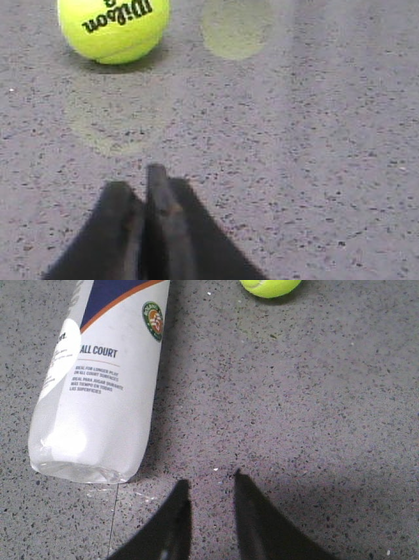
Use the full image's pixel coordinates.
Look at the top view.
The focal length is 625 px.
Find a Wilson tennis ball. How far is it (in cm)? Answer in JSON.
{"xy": [112, 8], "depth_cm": 36.0}
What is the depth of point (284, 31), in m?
0.441
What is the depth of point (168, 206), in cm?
10.6
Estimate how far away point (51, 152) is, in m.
0.302
